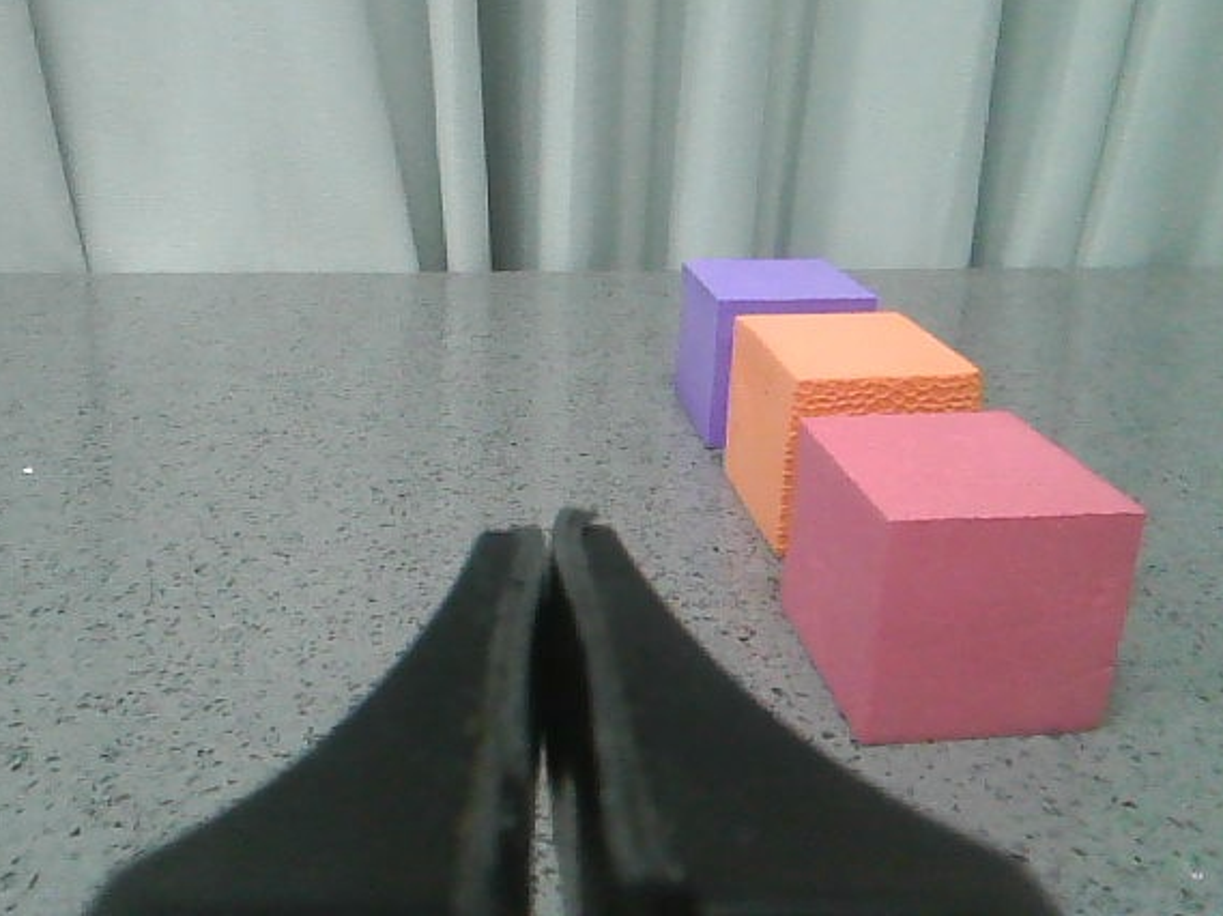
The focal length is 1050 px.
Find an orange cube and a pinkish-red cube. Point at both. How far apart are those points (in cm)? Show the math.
Orange cube: pixel (802, 366), depth ≈ 31.9 cm
Pinkish-red cube: pixel (959, 566), depth ≈ 23.3 cm
Offset in the image plane ≈ 4.5 cm
Depth offset = 31.9 − 23.3 = 8.6 cm
Total distance = √(offset in the image plane² + depth offset²) = √(4.5² + 8.6²) = 9.7 cm
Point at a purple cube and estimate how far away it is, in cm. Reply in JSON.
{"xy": [725, 291], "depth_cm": 39.6}
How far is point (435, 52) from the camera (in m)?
0.613
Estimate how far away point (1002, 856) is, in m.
0.060
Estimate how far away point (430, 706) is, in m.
0.079
